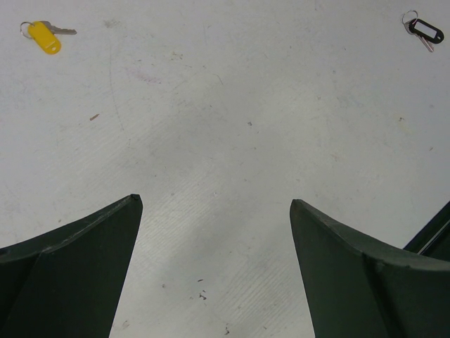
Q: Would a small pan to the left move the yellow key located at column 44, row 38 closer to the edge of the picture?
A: no
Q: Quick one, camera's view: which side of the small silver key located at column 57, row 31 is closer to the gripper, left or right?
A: right
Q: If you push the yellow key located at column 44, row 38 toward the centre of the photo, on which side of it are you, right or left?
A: left
